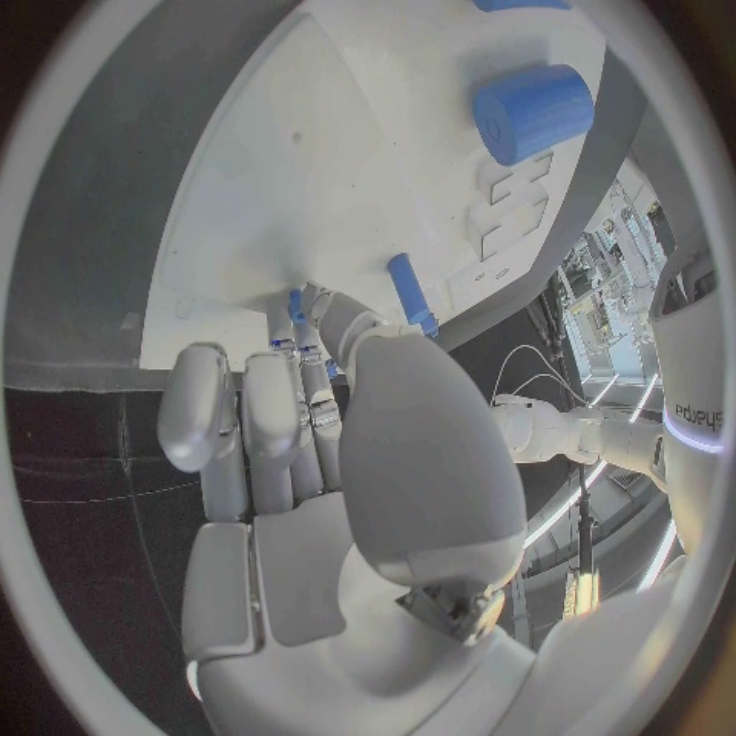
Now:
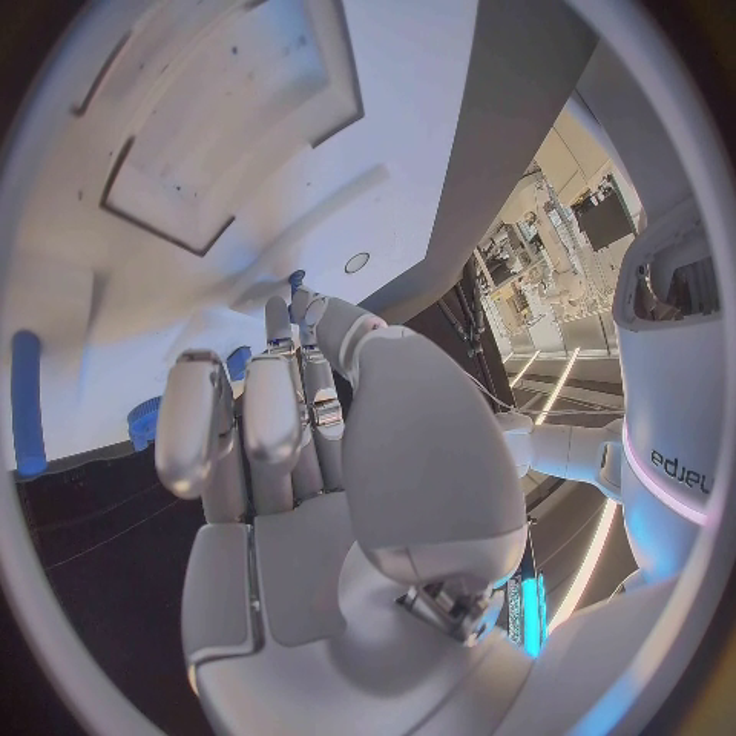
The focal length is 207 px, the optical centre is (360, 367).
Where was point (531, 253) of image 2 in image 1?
[611, 264]
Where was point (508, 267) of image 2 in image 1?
[588, 279]
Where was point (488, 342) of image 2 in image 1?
[567, 355]
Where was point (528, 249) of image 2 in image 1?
[607, 259]
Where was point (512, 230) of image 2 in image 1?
[592, 239]
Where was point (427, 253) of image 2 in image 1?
[529, 269]
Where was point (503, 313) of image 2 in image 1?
[583, 329]
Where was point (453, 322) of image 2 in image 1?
[537, 328]
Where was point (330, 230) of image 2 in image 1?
[499, 256]
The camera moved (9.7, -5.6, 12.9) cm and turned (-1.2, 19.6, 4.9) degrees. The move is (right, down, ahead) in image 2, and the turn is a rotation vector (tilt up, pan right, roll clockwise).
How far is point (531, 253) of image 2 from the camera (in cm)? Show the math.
Same point in image 1: (611, 264)
Lens distortion: too large to triangulate
Depth by eye ~ 236.6 cm
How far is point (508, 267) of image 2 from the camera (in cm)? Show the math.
Same point in image 1: (588, 279)
Lens distortion: too large to triangulate
Depth by eye ~ 291.2 cm
